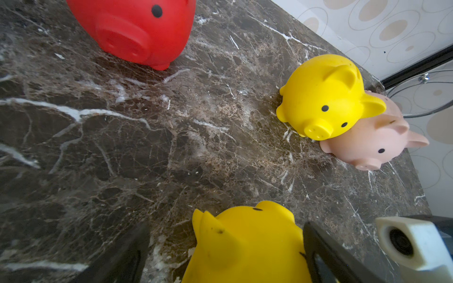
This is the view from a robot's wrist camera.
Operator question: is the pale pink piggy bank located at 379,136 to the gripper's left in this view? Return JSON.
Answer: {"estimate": false}
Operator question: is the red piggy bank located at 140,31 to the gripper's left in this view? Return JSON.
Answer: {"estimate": true}
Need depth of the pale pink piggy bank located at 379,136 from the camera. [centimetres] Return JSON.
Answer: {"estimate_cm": 22.1}
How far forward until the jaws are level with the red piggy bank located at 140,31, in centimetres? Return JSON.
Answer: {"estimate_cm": 8.2}
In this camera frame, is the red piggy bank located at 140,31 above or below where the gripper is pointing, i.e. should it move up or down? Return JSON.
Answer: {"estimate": "up"}
